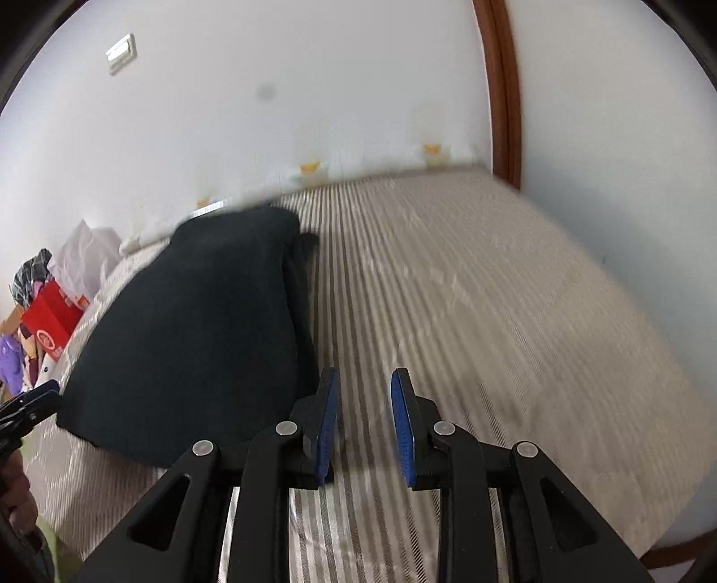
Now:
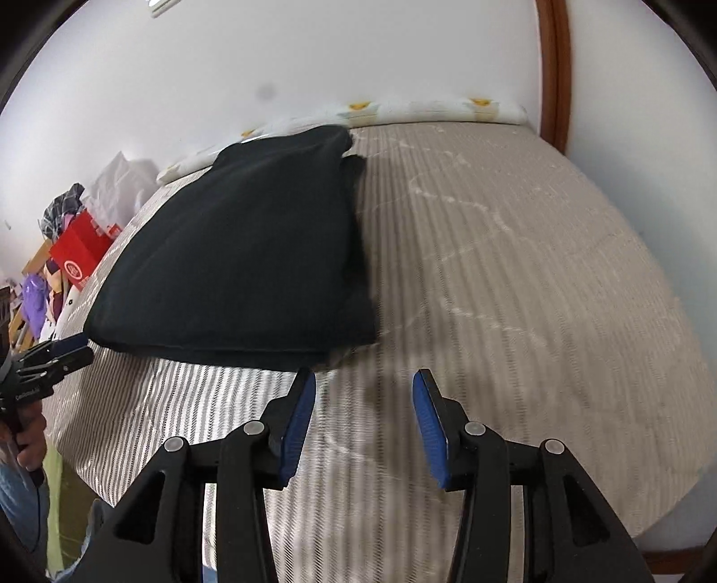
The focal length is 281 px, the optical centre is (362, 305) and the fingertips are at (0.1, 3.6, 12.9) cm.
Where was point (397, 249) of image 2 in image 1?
[353, 337]
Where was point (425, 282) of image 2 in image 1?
[384, 374]
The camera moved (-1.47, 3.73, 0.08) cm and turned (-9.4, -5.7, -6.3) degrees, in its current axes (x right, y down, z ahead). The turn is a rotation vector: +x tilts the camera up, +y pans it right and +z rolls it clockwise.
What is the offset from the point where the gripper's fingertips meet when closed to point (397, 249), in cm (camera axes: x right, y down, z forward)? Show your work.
In image 1: (353, 337)
Lens distortion: small
Without the rotation = (353, 337) rotated by (9.4, 5.7, 6.3) degrees = (380, 291)
Disparity in y = 291 - 249 = 42 px
Pixels from centre = 291 - 305 = -14 px
Depth = (focal length * move down - pixels from centre * move ahead) / disparity = (281 * 3.73 - (-14) * 0.08) / 42 = (1048.13 - (-1.12)) / 42 = 1049.25 / 42 = 25.0 cm
Right of the camera = (x - centre x) * depth / focal length = (397 - 362) * 25.0 / 281 = 3.1 cm
Down from the camera = (y - centre y) * depth / focal length = (249 - 305) * 25.0 / 281 = -5.0 cm
From the fingertips = (right, down, depth) - fingertips = (3.1, -5.0, 25.0) - (0.1, 3.6, 12.9) = (3.0, -8.6, 12.1) cm
Would closing now pinch that exact spot? no
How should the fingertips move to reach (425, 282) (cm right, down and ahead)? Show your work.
In image 1: (384, 374)
Lens distortion: small
Without the rotation = (384, 374) rotated by (9.4, 5.7, 6.3) degrees = (406, 331)
Disparity in y = 331 - 282 = 49 px
Pixels from centre = 331 - 305 = 26 px
Depth = (focal length * move down - pixels from centre * move ahead) / disparity = (281 * 3.73 - 26 * 0.08) / 49 = (1048.13 - 2.08) / 49 = 1046.05 / 49 = 21.3 cm
Right of the camera = (x - centre x) * depth / focal length = (425 - 362) * 21.3 / 281 = 4.8 cm
Down from the camera = (y - centre y) * depth / focal length = (282 - 305) * 21.3 / 281 = -1.7 cm
From the fingertips = (right, down, depth) - fingertips = (4.8, -1.7, 21.3) - (0.1, 3.6, 12.9) = (4.7, -5.3, 8.4) cm
Would closing now pinch that exact spot? no
